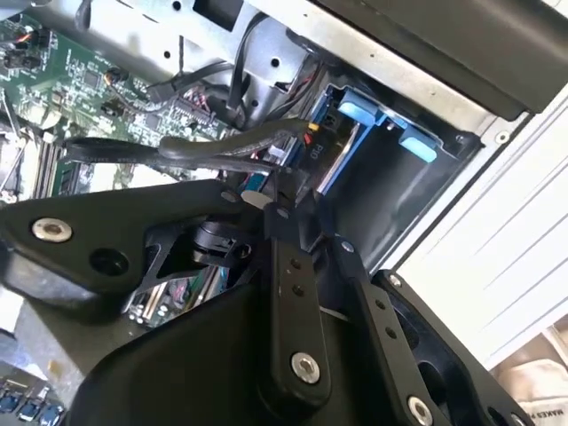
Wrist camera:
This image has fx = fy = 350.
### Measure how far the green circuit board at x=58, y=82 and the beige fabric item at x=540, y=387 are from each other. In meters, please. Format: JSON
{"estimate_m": 0.762}

